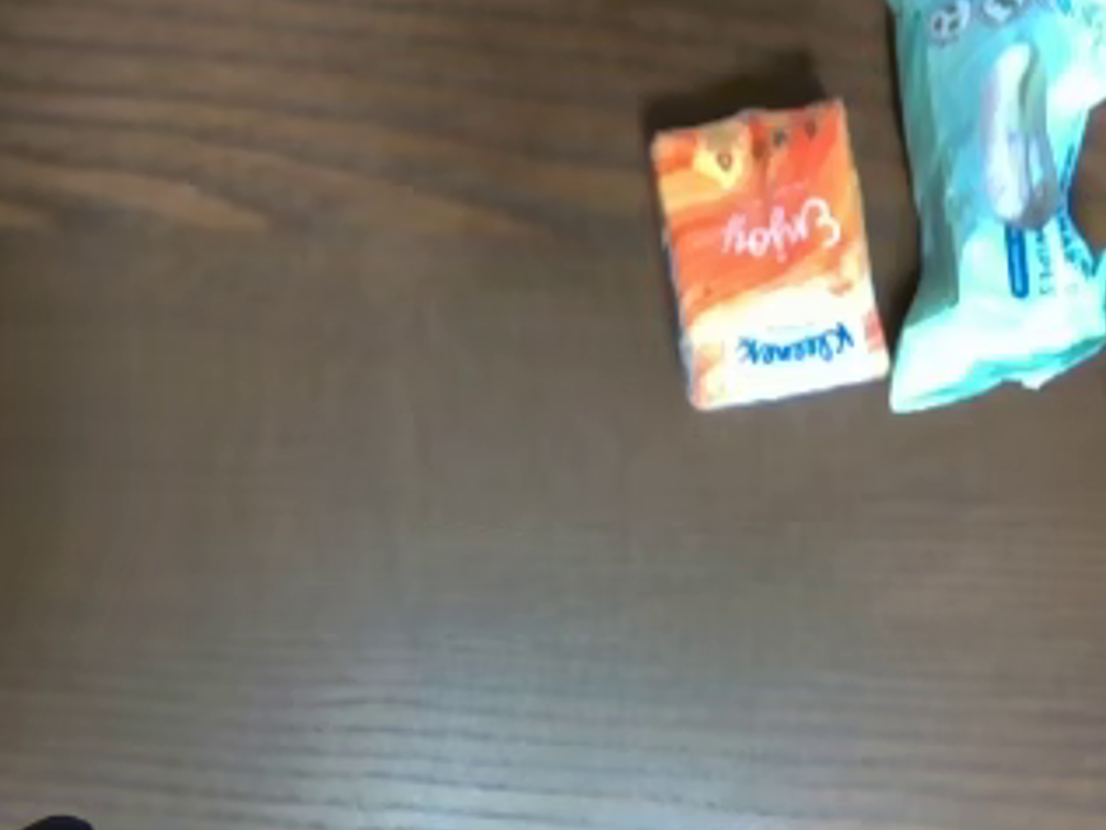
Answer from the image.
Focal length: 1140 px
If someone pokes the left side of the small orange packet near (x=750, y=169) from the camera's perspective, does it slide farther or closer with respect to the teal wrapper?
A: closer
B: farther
A
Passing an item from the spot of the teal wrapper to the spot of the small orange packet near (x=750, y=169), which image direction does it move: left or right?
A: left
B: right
A
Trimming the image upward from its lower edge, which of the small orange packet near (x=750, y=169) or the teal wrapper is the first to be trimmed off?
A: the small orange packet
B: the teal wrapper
A
